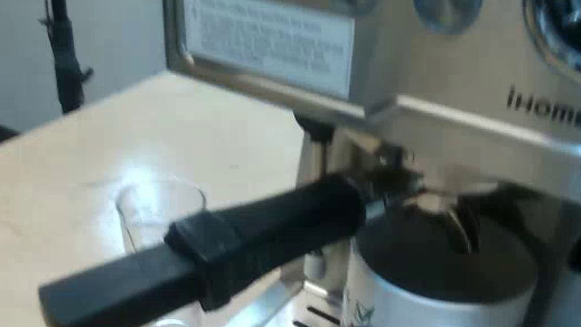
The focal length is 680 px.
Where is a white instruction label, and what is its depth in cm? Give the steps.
Location: (296, 45)
Opposite edges: (257, 73), (274, 2)
Size in pixels = sqrt((274 - 257)**2 + (73 - 2)**2) = 73 px
Physical size ~ 2.6 cm
Distance from the camera = focal length * physical size / size in pixels = 680 * 2.6 / 73 = 24.2 cm
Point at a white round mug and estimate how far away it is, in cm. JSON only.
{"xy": [447, 308], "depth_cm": 27.8}
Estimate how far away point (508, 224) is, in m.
0.32
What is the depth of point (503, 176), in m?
0.21
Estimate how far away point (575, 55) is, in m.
0.18
